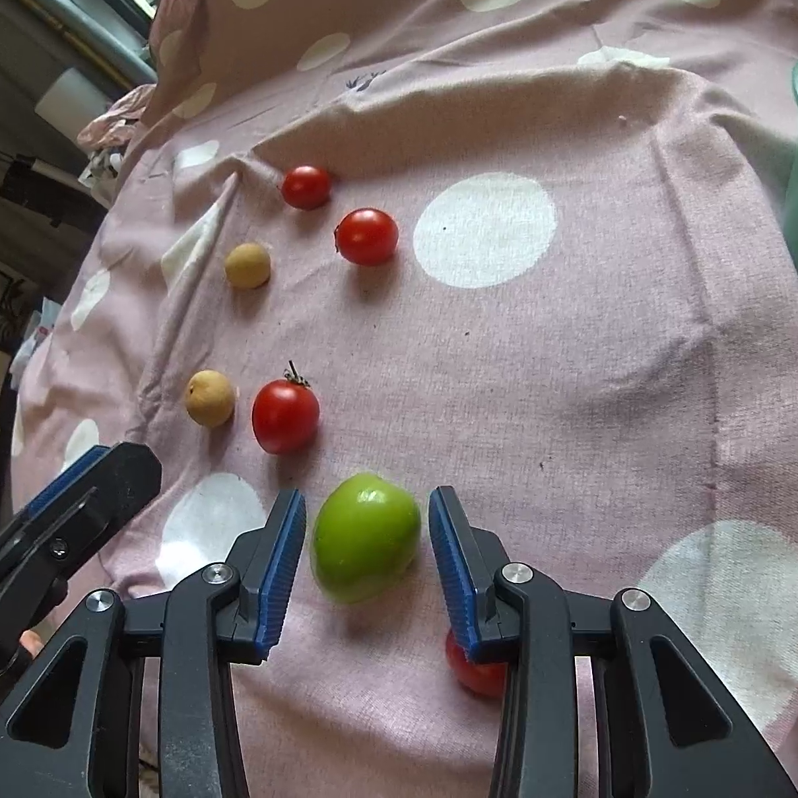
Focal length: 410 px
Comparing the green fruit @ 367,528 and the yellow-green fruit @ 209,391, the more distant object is the yellow-green fruit.
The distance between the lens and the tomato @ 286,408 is 15.4 centimeters.
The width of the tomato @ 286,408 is 2.9 centimeters.
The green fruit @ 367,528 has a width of 3.0 centimeters.
